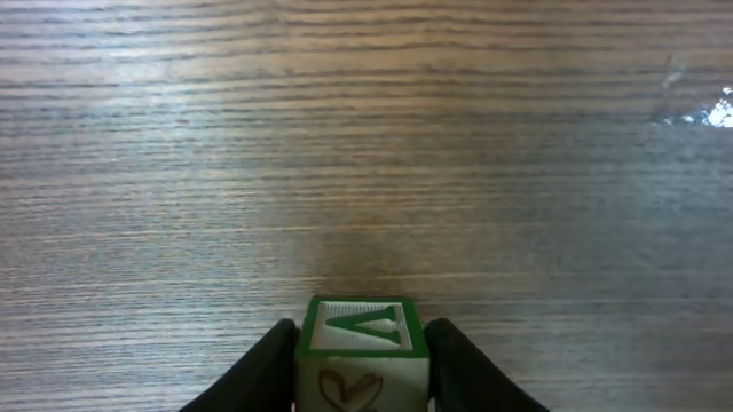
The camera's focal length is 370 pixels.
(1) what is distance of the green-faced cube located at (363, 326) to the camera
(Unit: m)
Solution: 0.090
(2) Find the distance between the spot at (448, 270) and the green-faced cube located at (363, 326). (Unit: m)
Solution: 0.031
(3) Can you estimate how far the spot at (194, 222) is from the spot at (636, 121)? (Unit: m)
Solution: 0.124
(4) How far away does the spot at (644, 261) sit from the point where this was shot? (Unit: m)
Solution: 0.107
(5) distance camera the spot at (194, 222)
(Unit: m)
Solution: 0.103
